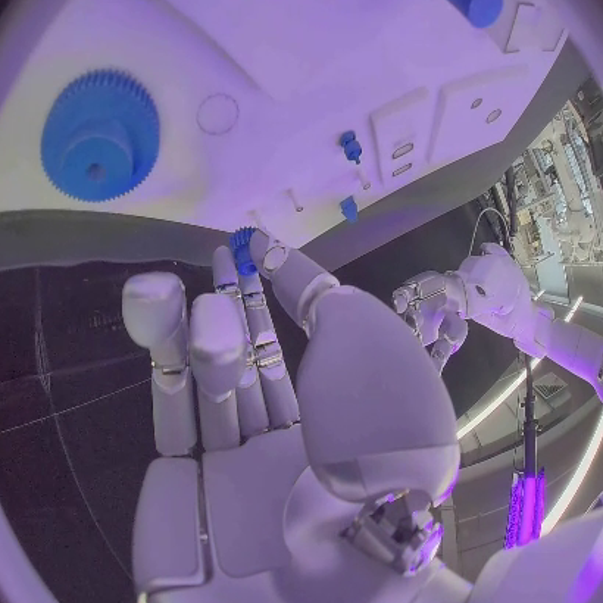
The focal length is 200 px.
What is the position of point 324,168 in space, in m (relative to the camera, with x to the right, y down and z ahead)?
(0.021, -0.101, 0.172)

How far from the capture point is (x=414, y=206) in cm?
37.7

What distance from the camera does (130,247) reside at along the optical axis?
14.2 centimetres

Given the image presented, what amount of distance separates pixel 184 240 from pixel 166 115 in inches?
4.86

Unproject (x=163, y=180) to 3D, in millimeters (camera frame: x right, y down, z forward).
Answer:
(-91, -65, 105)

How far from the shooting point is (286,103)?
0.096 m

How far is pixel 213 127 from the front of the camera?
3.61 inches

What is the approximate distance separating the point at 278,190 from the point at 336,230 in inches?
7.60

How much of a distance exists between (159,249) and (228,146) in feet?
0.393

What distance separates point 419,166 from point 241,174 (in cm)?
22.0

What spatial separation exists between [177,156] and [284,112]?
69 mm

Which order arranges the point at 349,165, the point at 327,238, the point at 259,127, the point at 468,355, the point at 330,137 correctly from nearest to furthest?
the point at 259,127
the point at 330,137
the point at 349,165
the point at 327,238
the point at 468,355

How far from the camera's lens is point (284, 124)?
0.111 m

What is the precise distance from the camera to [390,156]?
16.9cm

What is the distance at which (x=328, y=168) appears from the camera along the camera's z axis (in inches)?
6.83

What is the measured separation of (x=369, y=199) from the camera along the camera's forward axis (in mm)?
273

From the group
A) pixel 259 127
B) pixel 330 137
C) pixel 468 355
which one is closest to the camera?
pixel 259 127

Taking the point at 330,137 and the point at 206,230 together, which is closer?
the point at 330,137

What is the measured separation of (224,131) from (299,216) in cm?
15.4

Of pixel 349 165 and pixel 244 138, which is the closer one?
pixel 244 138

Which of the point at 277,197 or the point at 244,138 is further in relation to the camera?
the point at 277,197

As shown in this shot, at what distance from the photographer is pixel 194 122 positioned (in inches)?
3.27

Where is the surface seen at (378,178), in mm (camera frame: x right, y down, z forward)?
(97, -125, 223)
